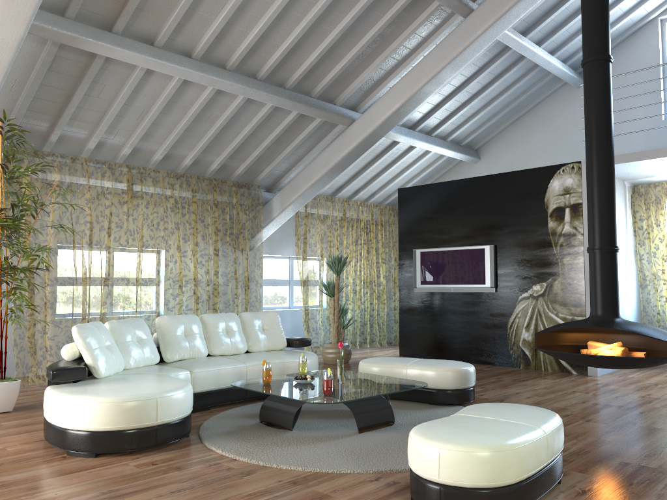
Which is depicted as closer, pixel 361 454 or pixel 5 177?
pixel 361 454

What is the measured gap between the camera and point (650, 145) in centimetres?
809

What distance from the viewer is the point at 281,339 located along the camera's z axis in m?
6.10

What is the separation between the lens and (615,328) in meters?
4.55

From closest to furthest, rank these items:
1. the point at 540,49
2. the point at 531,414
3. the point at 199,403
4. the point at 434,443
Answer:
1. the point at 434,443
2. the point at 531,414
3. the point at 199,403
4. the point at 540,49

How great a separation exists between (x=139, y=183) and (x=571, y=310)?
8.77 meters

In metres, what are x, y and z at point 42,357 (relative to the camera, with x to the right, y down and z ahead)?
(-5.53, 2.04, 10.95)

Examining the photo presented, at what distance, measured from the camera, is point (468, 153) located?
9.67 m

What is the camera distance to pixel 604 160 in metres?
4.83

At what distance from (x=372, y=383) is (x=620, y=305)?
4.56 meters

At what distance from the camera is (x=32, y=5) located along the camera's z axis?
169 inches

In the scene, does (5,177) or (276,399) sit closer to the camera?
(276,399)

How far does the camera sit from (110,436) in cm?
359

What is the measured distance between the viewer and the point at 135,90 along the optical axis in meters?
6.20

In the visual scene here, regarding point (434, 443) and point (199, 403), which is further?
point (199, 403)

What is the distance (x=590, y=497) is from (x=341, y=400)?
5.12 ft

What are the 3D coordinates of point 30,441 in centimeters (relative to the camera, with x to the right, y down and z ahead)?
(-209, 132, 397)

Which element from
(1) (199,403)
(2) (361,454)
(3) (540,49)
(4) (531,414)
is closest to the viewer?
(4) (531,414)

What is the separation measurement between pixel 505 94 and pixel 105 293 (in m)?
16.3

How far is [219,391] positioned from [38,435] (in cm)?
144

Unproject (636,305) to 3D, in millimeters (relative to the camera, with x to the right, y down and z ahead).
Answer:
(4193, 770, 7989)

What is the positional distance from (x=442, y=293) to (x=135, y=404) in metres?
5.55

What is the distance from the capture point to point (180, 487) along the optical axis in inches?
120
